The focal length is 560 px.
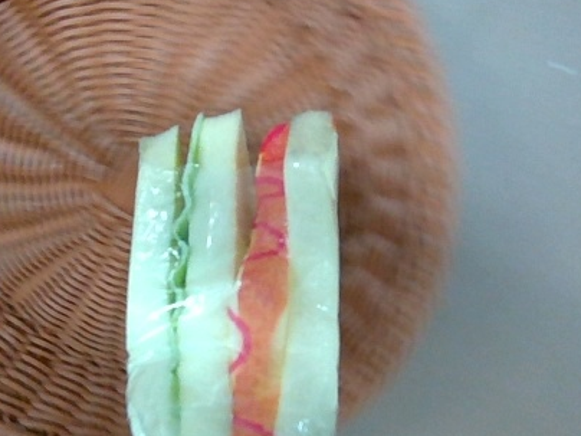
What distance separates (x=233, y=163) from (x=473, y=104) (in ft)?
0.59

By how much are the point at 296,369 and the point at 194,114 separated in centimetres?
18.7

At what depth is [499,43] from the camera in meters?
0.27

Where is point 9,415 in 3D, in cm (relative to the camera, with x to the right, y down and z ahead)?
(-14.7, 10.3, 28.3)

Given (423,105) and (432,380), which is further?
(432,380)

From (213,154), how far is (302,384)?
57mm

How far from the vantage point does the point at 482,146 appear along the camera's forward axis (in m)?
0.28

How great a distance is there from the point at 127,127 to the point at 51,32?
5.6cm

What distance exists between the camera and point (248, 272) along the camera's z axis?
0.12m

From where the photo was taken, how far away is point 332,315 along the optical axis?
11.7cm

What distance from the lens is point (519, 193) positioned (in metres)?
0.28

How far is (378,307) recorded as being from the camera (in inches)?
10.22

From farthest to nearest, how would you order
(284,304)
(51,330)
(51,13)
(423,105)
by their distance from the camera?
(51,330) > (51,13) > (423,105) > (284,304)

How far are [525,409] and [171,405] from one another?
0.856 ft

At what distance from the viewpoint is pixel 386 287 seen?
258mm

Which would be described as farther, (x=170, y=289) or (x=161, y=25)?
(x=161, y=25)

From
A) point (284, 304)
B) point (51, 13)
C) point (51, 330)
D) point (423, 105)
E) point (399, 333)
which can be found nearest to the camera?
point (284, 304)

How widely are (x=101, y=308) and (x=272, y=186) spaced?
0.21 meters

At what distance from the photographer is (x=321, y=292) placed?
11.8 cm

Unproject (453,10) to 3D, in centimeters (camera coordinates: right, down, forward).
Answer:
(7.6, -9.6, 26.5)

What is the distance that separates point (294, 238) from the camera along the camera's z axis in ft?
0.40

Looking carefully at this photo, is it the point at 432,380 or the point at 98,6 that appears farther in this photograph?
the point at 432,380

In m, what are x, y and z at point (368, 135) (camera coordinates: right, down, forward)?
(0.036, -0.038, 0.262)
